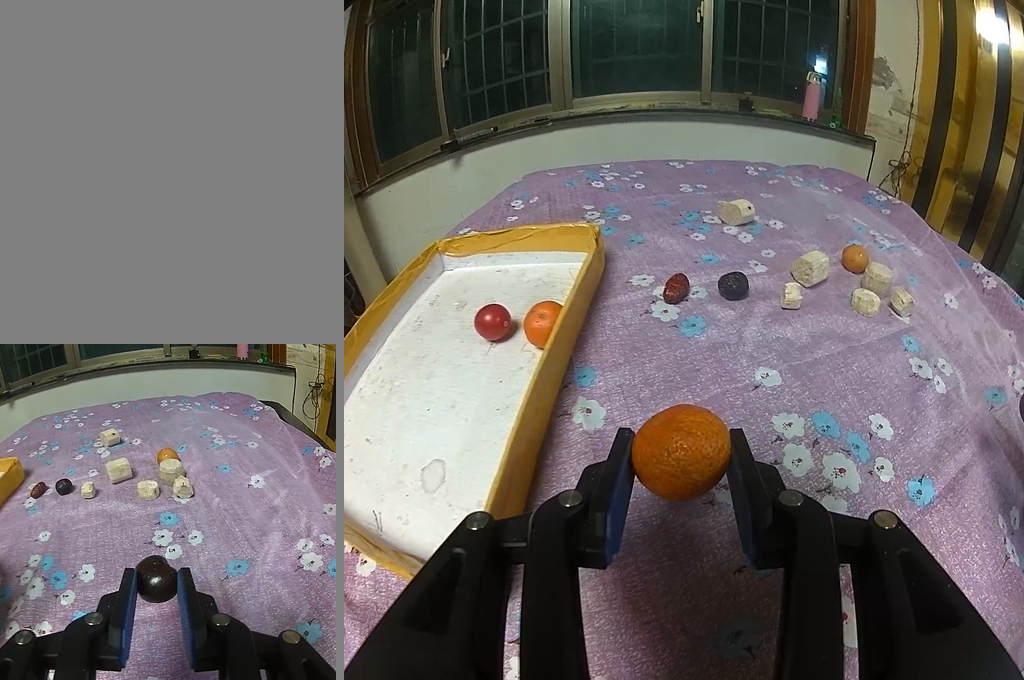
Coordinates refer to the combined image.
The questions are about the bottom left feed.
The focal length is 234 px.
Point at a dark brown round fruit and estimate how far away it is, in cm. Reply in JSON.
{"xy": [156, 578], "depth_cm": 11.1}
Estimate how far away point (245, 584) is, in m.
0.18
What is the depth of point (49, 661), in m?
0.06
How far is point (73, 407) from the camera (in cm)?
131.3
